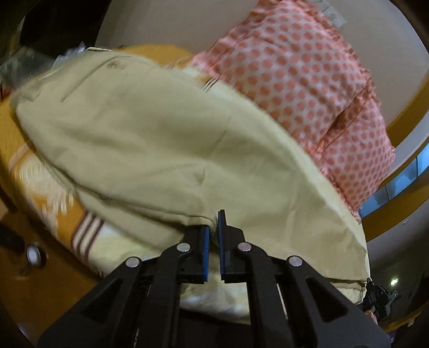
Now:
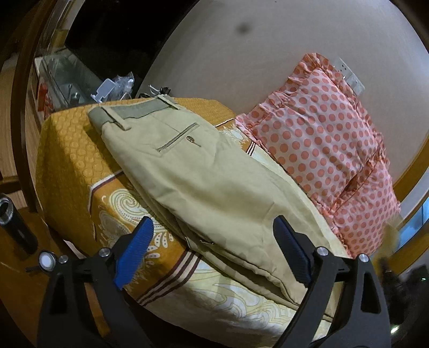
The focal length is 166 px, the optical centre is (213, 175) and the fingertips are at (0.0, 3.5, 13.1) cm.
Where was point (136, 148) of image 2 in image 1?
[38, 113]
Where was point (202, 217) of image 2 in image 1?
[100, 168]
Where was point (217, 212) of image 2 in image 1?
[128, 158]
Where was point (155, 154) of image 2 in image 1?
[56, 109]
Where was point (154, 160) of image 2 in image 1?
[51, 117]
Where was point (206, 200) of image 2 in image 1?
[112, 145]
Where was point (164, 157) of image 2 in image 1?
[64, 109]
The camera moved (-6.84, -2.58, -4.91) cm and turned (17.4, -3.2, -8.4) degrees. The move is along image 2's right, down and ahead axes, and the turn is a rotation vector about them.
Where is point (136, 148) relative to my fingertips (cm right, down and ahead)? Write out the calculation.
In image 1: (38, 113)
Lens distortion: too large to triangulate
Estimated depth ≈ 14.9 cm
Right of the camera ≈ -7.6 cm
Down from the camera ≈ -2.6 cm
From the fingertips = (right, down, depth) - fingertips = (-7.6, -2.6, 14.9) - (0.0, 3.5, 13.1) = (-7.6, -6.1, 1.8) cm
Between the fingers? no
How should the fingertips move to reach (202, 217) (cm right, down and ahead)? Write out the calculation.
In image 1: (100, 168)
Lens distortion: too large to triangulate
Estimated depth ≈ 14.1 cm
Right of the camera = (x - centre x) * depth / focal length = (202 - 213) * 14.1 / 166 = -0.9 cm
Down from the camera = (y - centre y) * depth / focal length = (217 - 175) * 14.1 / 166 = 3.6 cm
From the fingertips = (right, down, depth) - fingertips = (-0.9, 3.6, 14.1) - (0.0, 3.5, 13.1) = (-0.9, 0.1, 1.0) cm
Between the fingers? maybe
